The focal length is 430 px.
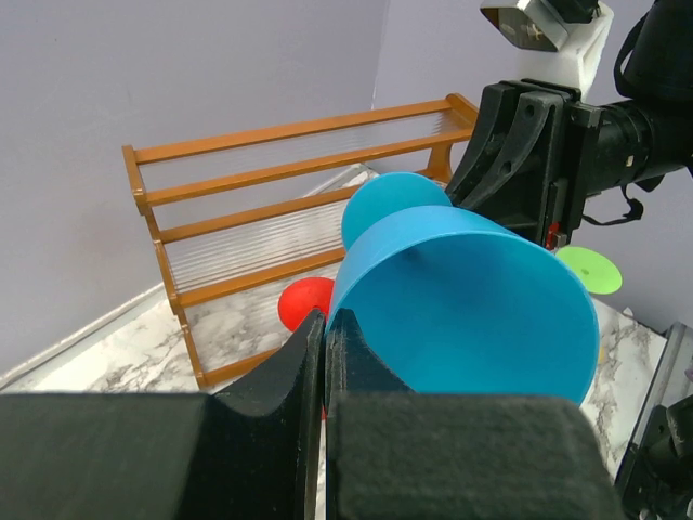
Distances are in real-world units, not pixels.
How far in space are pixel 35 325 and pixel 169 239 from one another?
237 millimetres

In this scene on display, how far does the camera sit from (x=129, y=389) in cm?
61.5

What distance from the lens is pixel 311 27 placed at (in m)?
0.713

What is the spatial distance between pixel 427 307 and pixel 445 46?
0.760 metres

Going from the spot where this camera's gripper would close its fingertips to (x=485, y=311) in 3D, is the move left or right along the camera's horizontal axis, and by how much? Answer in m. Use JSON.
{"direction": "right", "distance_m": 0.064}

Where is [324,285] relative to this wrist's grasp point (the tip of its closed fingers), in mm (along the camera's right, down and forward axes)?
(-19, 1, 272)

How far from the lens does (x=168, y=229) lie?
636mm

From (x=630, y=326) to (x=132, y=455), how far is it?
3.026 ft

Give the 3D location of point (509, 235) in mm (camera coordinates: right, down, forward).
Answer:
(46, -9, 122)

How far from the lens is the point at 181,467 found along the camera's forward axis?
0.099 ft

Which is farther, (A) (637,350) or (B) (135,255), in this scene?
(A) (637,350)

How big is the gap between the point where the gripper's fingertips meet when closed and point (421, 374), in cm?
5.6

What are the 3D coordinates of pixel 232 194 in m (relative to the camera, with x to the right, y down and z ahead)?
(-0.203, -0.122, 0.728)

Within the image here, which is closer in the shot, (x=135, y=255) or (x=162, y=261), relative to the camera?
(x=162, y=261)

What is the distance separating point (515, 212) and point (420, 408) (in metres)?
0.264

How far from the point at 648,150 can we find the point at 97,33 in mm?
557

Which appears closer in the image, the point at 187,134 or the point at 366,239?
the point at 366,239

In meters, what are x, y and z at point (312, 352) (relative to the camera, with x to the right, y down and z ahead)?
(-0.009, 0.021, 0.102)

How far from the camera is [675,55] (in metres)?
0.240

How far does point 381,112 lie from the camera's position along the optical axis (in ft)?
2.069

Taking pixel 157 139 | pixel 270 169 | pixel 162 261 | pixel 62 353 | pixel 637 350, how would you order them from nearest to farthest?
pixel 270 169
pixel 162 261
pixel 157 139
pixel 62 353
pixel 637 350

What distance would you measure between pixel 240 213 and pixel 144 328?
0.247 meters

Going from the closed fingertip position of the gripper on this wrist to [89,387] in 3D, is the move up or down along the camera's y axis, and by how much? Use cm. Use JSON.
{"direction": "down", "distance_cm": 15.8}

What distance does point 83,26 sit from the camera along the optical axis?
0.464 m

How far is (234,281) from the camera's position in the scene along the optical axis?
0.566 m

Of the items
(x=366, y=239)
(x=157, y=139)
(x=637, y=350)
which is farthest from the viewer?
(x=637, y=350)

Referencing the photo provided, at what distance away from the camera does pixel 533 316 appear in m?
0.156
